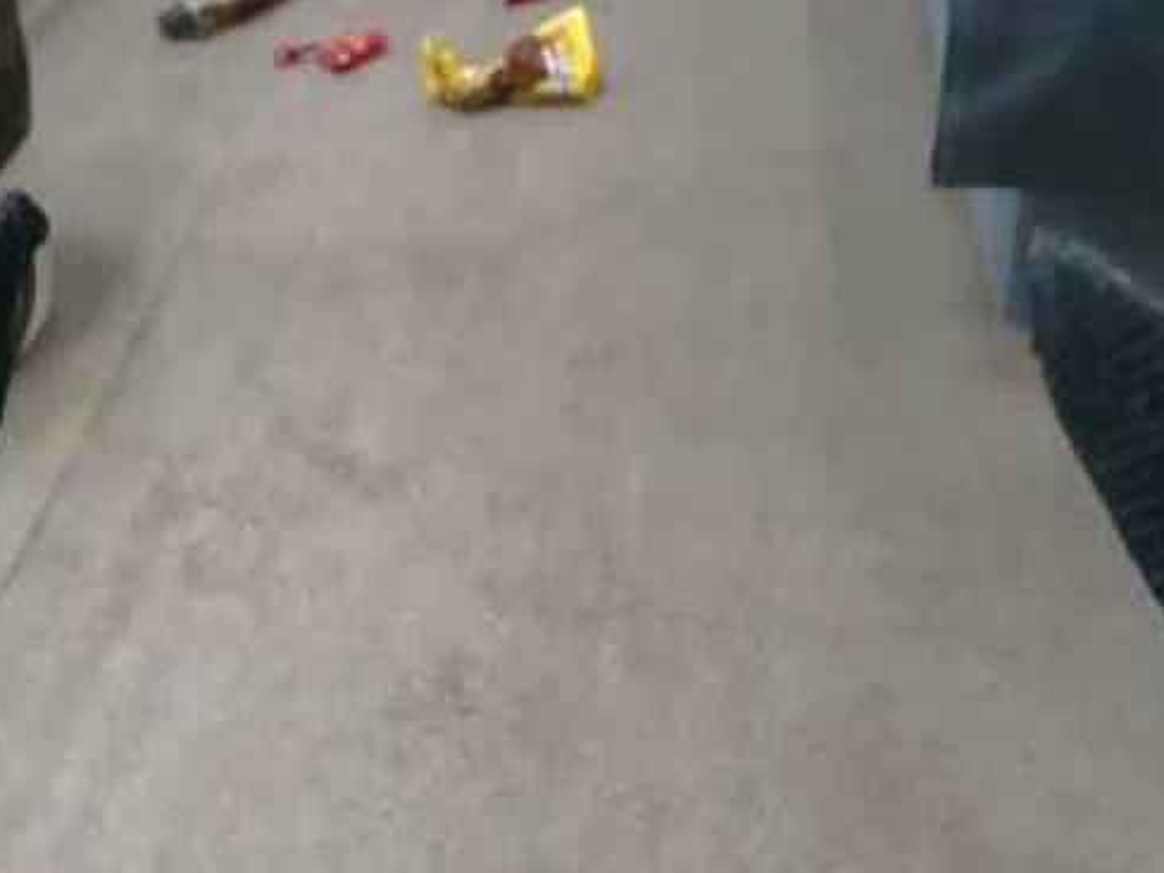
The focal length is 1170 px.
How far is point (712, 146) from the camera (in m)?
1.08
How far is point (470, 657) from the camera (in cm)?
67.9
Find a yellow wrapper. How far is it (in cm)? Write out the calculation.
Position in the image: (553, 65)
Edge pixels: (422, 86), (596, 51)
Apparent span = sqrt((596 - 422)^2 + (86 - 51)^2) = 177 px
Real span ≈ 18.0 cm
Depth = focal length * real span / apparent span = 1170 * 18.0 / 177 = 119.0 cm
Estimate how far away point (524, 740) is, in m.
0.63
